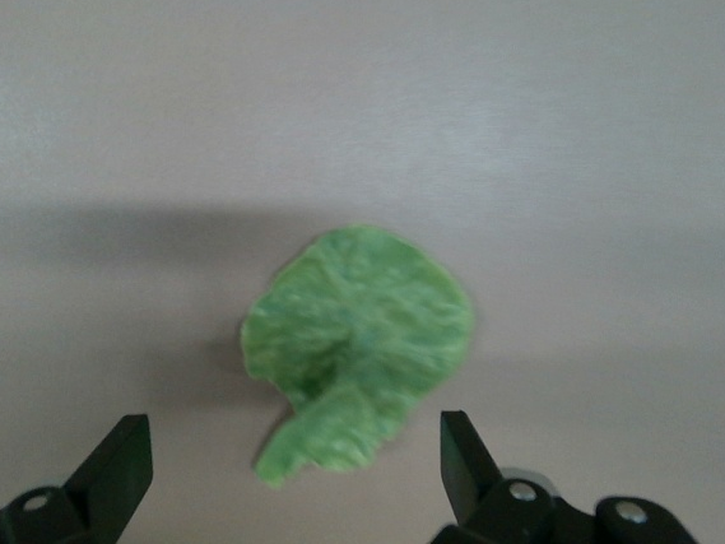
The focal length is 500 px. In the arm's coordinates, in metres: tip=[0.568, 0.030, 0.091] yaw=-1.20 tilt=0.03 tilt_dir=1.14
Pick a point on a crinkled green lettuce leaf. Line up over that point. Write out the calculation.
Crinkled green lettuce leaf: pixel (361, 326)
Going straight down, the gripper lands at: (309, 342)
Gap right in the picture ≈ 0.027 m
Gap up in the picture ≈ 0.008 m
Picture right, in the arm's axes = (cos(yaw), sin(yaw)) = (cos(-1.20), sin(-1.20)) = (0.362, -0.932)
Picture up, in the arm's axes = (-sin(yaw), cos(yaw)) = (0.932, 0.362)
Move = gap right · picture right + gap up · picture up = 0.027 · (0.362, -0.932) + 0.008 · (0.932, 0.362) = (0.017, -0.022) m
Target = tip + move = (0.568, 0.030) + (0.017, -0.022) = (0.585, 0.008) m
Distance to move = √(0.017² + (-0.022)²) = 0.028 m
Lined up before the move (within 0.02 m)? 0.028 ≥ 0.02, so no
